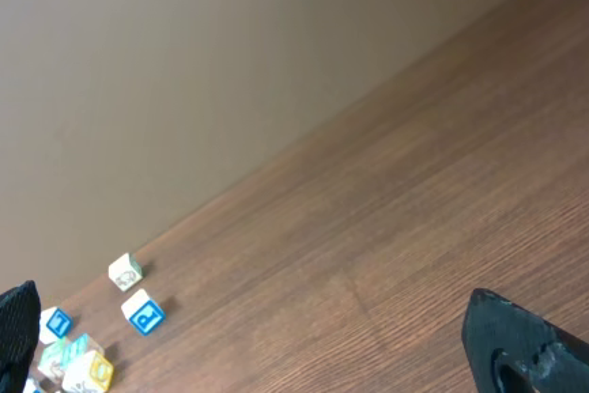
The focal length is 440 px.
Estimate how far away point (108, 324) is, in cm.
51.7
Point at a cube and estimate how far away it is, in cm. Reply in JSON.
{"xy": [142, 312], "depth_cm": 45.1}
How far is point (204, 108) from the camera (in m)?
0.609
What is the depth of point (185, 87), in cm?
59.7
